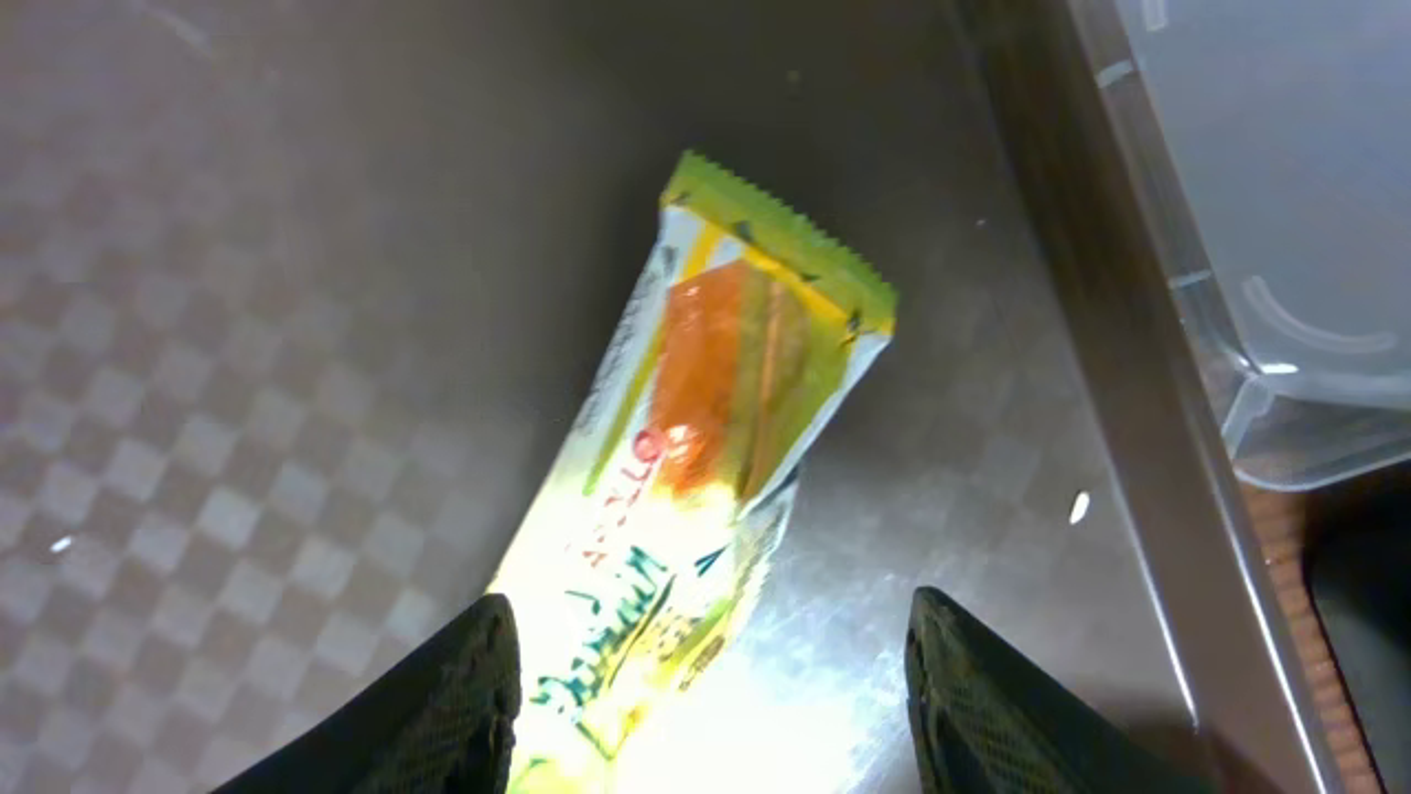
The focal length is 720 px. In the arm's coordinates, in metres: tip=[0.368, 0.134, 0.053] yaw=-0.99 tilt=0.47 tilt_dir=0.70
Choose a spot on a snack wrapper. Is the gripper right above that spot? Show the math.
Snack wrapper: pixel (757, 323)
Going straight down, the gripper lands at: (712, 587)
Error right in the picture ≈ 0.008 m
Error up in the picture ≈ 0.049 m
Picture right, in the arm's axes = (cos(yaw), sin(yaw)) = (cos(-0.99), sin(-0.99)) = (0.549, -0.836)
Picture up, in the arm's axes = (-sin(yaw), cos(yaw)) = (0.836, 0.549)
Move = error right × picture right + error up × picture up = 0.008 × (0.549, -0.836) + 0.049 × (0.836, 0.549) = (0.045, 0.020) m
New position = tip + move = (0.368, 0.134) + (0.045, 0.020) = (0.413, 0.154) m
Distance to move = √(0.045² + 0.020²) = 0.049 m
Lined up (within 0.02 m)? 0.049 ≥ 0.02, so no
